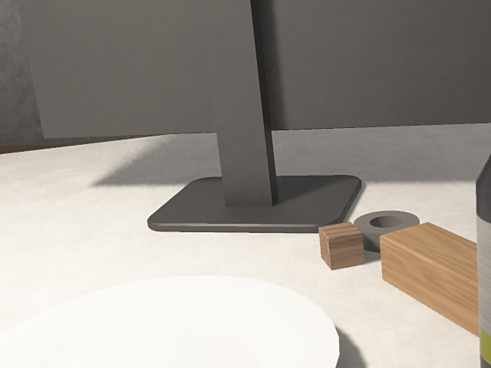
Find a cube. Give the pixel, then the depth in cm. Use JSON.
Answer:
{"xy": [341, 245], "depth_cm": 68.1}

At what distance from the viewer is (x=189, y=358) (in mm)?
558

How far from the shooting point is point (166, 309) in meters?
0.624

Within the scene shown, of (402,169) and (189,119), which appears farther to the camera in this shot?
(402,169)

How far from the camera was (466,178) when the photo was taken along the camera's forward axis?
89.1 centimetres

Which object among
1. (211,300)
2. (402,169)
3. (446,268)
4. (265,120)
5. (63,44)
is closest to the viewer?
(446,268)

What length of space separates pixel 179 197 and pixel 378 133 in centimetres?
36.9

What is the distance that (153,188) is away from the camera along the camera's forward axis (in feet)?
3.269

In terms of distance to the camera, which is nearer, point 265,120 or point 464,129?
point 265,120

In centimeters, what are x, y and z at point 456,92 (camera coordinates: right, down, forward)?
(21.2, -9.2, 76.7)

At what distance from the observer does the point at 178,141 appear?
123.2 centimetres

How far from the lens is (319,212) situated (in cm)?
80.6

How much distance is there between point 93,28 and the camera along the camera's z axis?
870mm

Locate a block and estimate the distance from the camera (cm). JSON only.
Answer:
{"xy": [434, 271], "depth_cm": 57.8}

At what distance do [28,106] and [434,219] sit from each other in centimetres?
439.5

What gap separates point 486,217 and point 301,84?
38.9 centimetres

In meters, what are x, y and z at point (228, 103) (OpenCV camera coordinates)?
(-0.018, -0.087, 0.819)

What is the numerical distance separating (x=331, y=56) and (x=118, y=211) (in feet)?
1.046

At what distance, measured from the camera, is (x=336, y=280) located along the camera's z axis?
0.665m
